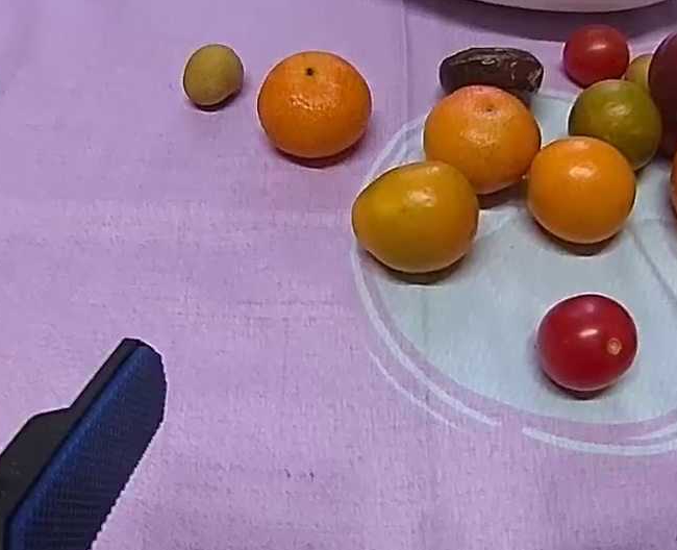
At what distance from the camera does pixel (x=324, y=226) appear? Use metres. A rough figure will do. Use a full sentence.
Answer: From the viewpoint of this photo, pixel (x=324, y=226) is 0.23 metres away.
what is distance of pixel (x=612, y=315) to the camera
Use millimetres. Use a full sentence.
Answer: Along the camera's viewing axis, pixel (x=612, y=315) is 175 millimetres out.
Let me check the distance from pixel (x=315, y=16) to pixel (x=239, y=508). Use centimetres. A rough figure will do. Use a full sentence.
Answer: Taking depth into account, pixel (x=315, y=16) and pixel (x=239, y=508) are 24 centimetres apart.
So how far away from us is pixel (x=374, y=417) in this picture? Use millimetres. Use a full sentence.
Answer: From the lens, pixel (x=374, y=417) is about 190 millimetres away.
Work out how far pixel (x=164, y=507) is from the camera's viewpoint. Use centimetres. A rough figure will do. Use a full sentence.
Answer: Relative to the camera, pixel (x=164, y=507) sits at a depth of 18 centimetres.
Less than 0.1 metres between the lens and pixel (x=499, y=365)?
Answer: no
